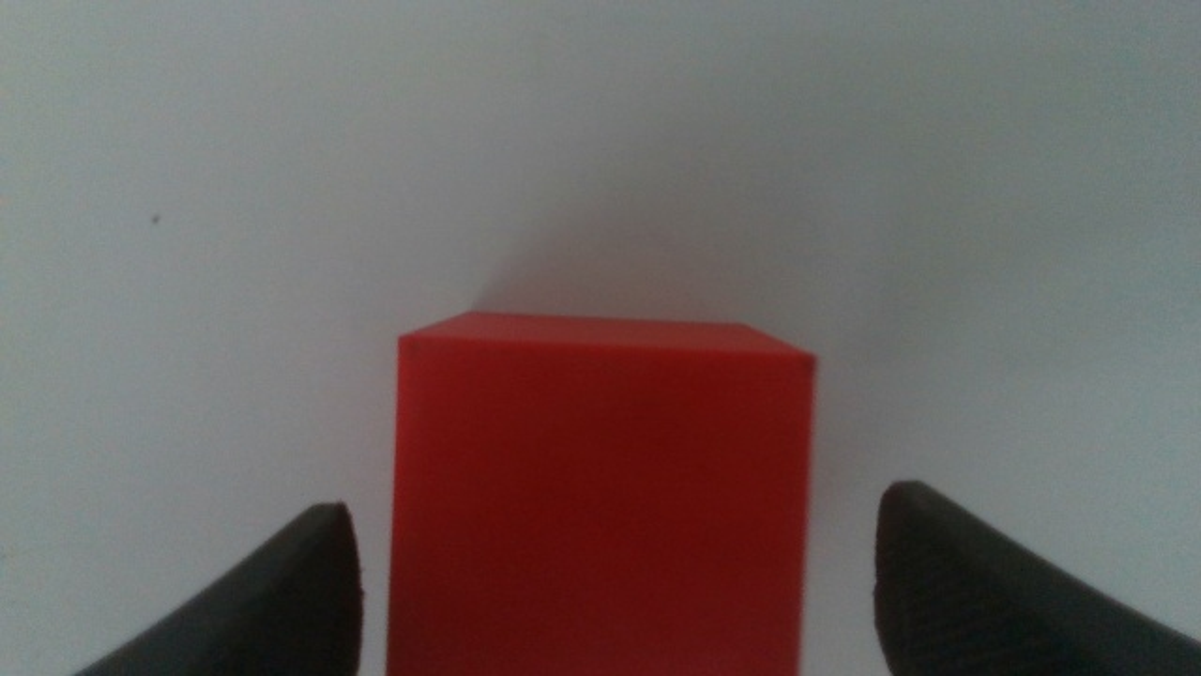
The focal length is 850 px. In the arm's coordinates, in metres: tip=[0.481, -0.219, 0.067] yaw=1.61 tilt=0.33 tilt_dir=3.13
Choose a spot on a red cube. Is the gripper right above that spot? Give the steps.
Red cube: at (601, 498)
Spot straight below the gripper: (636, 546)
Offset right in the picture ≈ -0.005 m
Offset up in the picture ≈ 0.010 m
Picture right, in the arm's axes = (cos(yaw), sin(yaw)) = (cos(1.61), sin(1.61)) = (-0.039, 0.999)
Picture up, in the arm's axes = (-sin(yaw), cos(yaw)) = (-0.999, -0.039)
Move = offset right * picture right + offset up * picture up = -0.005 * (-0.039, 0.999) + 0.010 * (-0.999, -0.039) = (-0.010, -0.005) m
New position = tip + move = (0.481, -0.219) + (-0.010, -0.005) = (0.471, -0.224) m
Distance to move = sqrt((-0.010)^2 + (-0.005)^2) = 0.011 m
Lined up (within 0.02 m)? 0.011 < 0.02, so yes
